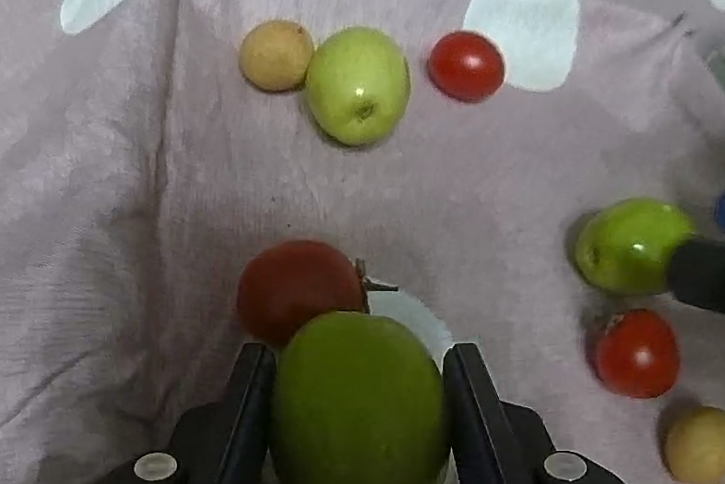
Q1. On a slide of this picture viewed from its reverse side, which way from the brown fruit at 277,54 is the red tomato at 466,66, left or right?
A1. left

Q2. A speaker who always confuses left and right asks for 'the left one' of the red tomato at 466,66 and the brown fruit at 277,54 in this picture. Which do they actually want, the brown fruit at 277,54 or the red tomato at 466,66?
A2. the red tomato

